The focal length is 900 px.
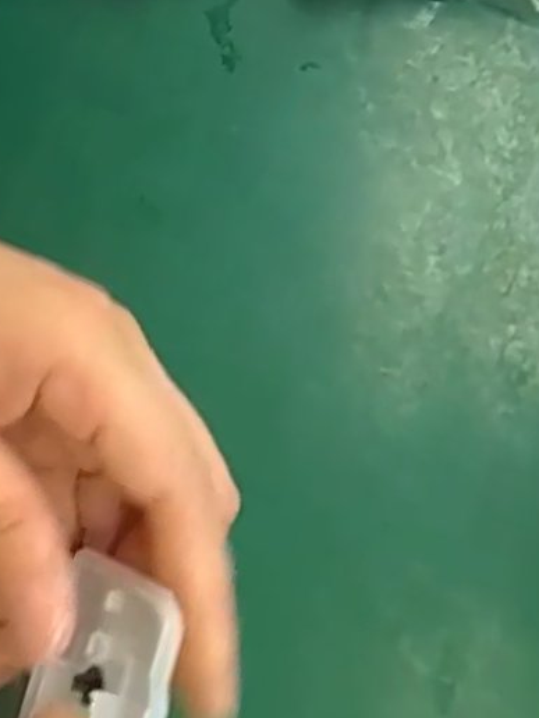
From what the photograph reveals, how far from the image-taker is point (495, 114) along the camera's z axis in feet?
1.069

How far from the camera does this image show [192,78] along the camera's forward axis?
1.061 feet

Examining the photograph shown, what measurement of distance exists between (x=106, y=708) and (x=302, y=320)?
14.5cm

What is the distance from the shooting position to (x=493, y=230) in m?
0.315

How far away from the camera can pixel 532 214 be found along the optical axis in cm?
31.8

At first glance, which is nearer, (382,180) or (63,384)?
(63,384)

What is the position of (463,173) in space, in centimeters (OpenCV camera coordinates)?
(6.7, -6.6, 32.2)

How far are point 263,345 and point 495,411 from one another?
0.238ft

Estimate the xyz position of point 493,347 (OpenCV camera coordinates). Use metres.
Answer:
(0.070, -0.006, 0.307)

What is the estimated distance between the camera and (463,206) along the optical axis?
1.045 feet

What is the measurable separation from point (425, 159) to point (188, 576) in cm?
18.6

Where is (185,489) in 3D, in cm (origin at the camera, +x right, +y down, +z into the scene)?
(-1.7, 2.5, 19.0)

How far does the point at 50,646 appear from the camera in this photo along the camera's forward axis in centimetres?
18.5

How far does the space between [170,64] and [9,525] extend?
0.196m

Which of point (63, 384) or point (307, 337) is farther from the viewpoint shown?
point (307, 337)

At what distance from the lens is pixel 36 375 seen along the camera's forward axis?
0.614 ft

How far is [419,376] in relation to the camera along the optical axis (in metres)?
0.303

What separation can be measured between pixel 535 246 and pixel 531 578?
0.333 ft

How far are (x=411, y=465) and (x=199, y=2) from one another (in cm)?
18.2

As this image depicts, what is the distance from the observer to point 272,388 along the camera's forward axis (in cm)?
30.2
